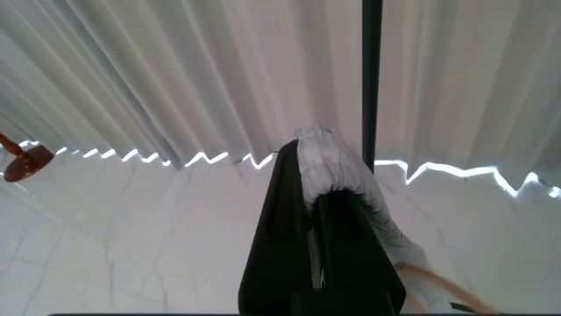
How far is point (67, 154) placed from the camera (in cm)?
201.9

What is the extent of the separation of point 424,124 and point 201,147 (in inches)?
44.28

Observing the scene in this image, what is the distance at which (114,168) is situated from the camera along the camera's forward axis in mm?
1806

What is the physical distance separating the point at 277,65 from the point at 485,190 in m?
1.00

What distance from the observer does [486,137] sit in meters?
1.05

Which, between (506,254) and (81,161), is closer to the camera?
(506,254)

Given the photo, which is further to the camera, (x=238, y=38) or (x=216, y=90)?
(x=216, y=90)

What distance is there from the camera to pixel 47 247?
1.47 metres

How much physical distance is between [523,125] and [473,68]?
0.31 meters

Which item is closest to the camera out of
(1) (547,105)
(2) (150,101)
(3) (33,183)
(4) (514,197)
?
(1) (547,105)

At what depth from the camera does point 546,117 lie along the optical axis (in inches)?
36.01

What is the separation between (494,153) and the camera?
1.09 meters

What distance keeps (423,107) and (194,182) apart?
117.7 cm

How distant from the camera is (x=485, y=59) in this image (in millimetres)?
846

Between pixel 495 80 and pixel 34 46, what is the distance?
1870 mm

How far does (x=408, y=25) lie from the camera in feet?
2.78

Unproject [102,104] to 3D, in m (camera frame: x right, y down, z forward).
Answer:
(-0.913, -0.300, 1.512)

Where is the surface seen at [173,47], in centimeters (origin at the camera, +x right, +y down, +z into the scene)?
(-40.6, -45.5, 114.9)

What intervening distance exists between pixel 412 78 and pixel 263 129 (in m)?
0.70

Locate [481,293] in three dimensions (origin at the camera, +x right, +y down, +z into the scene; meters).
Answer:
(0.699, 0.448, 0.936)

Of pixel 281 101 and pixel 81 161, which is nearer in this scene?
pixel 281 101

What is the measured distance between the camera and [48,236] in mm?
1525

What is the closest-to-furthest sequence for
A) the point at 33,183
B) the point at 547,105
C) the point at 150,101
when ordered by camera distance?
the point at 547,105
the point at 150,101
the point at 33,183
